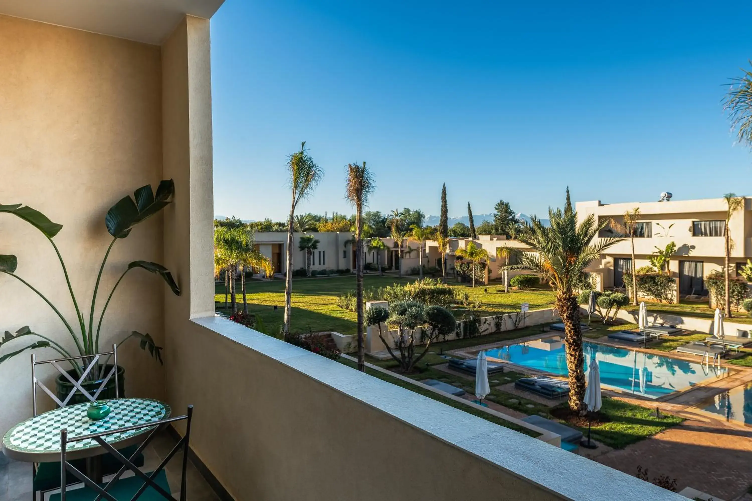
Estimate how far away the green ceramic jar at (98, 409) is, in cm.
256.4
